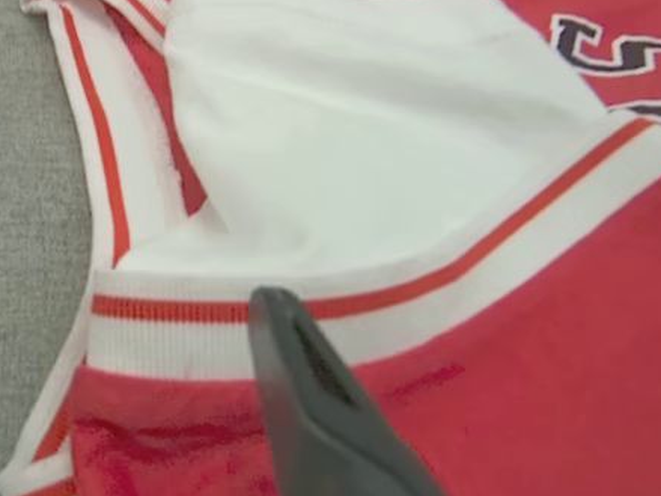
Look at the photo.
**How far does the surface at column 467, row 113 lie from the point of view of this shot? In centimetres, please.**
20.1 cm

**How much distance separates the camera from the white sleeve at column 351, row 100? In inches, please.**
7.6 in

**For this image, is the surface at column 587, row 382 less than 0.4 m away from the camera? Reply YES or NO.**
YES

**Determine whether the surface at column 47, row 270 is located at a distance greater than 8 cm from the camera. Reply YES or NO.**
YES

